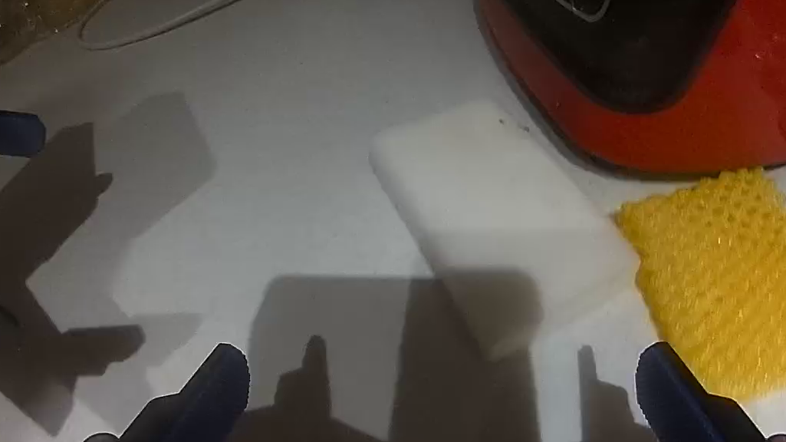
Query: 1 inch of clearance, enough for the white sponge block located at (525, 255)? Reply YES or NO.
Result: NO
